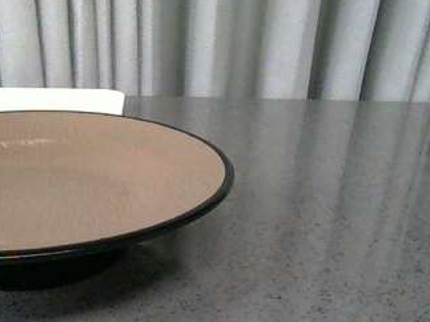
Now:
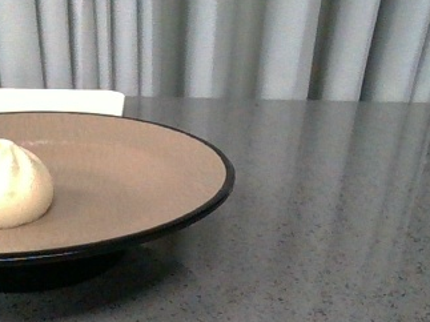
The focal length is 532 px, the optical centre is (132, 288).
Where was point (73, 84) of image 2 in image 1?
[73, 83]
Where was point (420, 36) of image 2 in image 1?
[419, 36]
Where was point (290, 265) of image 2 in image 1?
[289, 264]
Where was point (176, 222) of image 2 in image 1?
[175, 221]
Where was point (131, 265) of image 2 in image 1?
[130, 263]
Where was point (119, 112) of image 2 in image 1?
[119, 111]
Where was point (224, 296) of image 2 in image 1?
[223, 294]
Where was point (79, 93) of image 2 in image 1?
[78, 92]
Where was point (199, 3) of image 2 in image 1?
[198, 2]
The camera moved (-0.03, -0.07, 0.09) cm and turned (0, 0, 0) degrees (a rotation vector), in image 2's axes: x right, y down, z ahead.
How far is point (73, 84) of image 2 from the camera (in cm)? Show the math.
In image 1: (73, 83)
Lens distortion: small
Without the rotation = (73, 83) rotated by (0, 0, 0) degrees = (73, 83)
Shift in y = 83 - 84 = -1 px, too small to triangulate
Depth ≈ 69.8 cm
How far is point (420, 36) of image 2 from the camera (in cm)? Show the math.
In image 1: (419, 36)
Lens distortion: too large to triangulate
Depth ≈ 63.1 cm
